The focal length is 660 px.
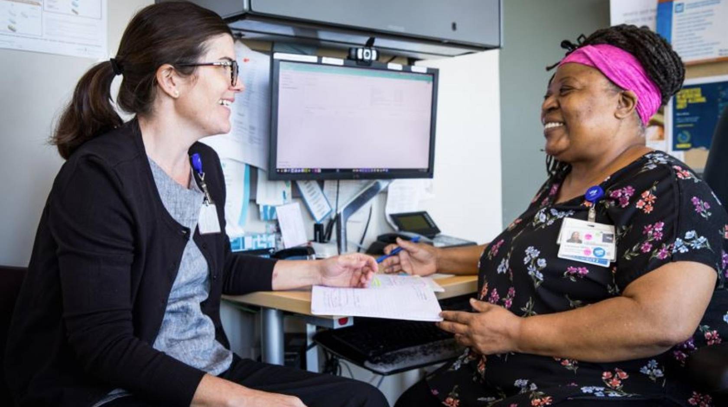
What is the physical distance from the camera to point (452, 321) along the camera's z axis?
1520mm

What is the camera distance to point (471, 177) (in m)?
2.60

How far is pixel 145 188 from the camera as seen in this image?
1271 mm

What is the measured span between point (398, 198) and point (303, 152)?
515 millimetres

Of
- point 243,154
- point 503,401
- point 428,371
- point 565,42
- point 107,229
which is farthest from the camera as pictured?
point 428,371

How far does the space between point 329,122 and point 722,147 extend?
1089 millimetres

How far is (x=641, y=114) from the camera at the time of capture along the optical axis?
1528 mm

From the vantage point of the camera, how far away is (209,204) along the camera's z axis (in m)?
1.52

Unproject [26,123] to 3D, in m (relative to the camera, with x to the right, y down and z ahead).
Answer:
(-0.87, -0.21, 1.69)

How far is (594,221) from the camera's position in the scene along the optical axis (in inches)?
56.4

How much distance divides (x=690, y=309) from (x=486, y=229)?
142 centimetres

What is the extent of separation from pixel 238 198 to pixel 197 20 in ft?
2.56

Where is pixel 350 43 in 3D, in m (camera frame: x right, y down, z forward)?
(-0.04, -0.51, 2.12)

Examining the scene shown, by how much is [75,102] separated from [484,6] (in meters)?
1.37

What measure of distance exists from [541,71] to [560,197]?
1663mm

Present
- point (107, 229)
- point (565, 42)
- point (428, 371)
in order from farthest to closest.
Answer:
1. point (428, 371)
2. point (565, 42)
3. point (107, 229)

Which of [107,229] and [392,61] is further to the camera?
[392,61]

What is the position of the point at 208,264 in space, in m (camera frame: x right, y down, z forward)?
(-0.34, 0.13, 1.44)

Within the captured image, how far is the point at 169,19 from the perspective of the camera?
4.40ft

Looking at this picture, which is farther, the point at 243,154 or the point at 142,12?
the point at 243,154

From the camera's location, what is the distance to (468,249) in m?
1.92

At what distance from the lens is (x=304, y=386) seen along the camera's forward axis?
4.58 feet

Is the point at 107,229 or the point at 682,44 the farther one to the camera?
the point at 682,44
